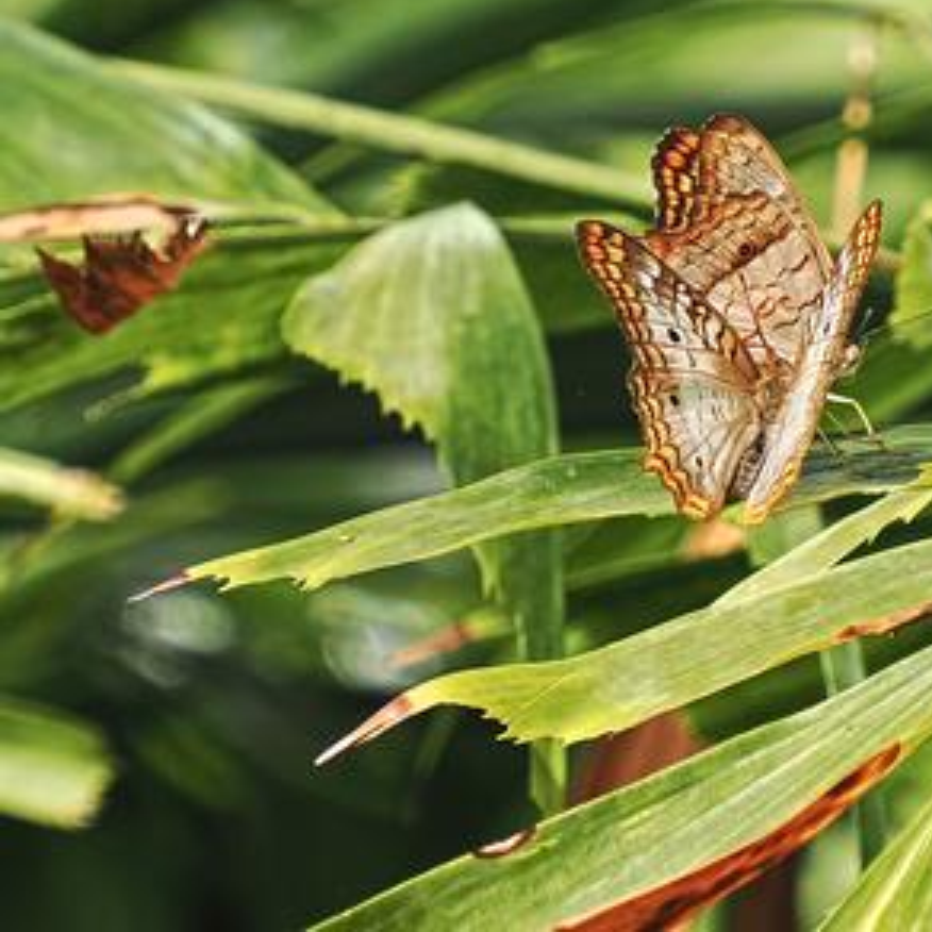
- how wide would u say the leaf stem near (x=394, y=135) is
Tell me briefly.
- 0.5 cm, roughly.
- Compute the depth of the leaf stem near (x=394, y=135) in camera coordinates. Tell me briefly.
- Roughly 57.3 cm from the viewpoint.
